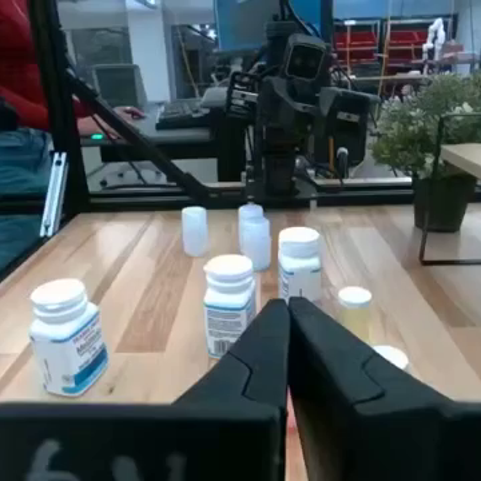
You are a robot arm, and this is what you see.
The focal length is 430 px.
### If a finger tracing straight across the picture must touch the small white-capped bottle near (70, 348) before the pale round cap near (354, 295), does it start from the left or right?
left

### If a robot asked for the item further right, in the camera's view, chose wrongly, which did it take, the pale round cap near (354, 295) or the small white-capped bottle near (70, 348)?
the small white-capped bottle

